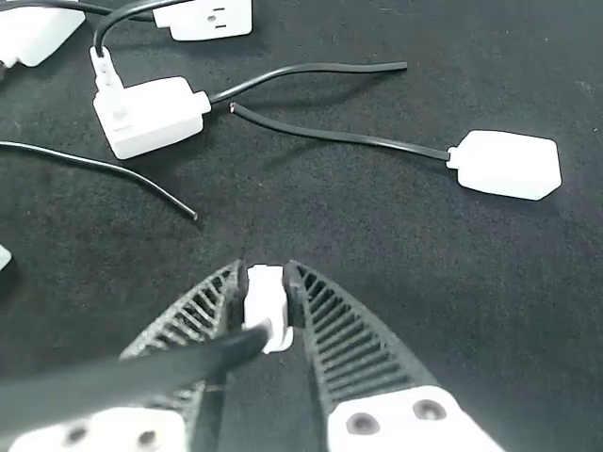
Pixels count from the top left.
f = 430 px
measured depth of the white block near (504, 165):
21.9 cm
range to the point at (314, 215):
22.2 cm
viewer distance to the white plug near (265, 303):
11.9 cm
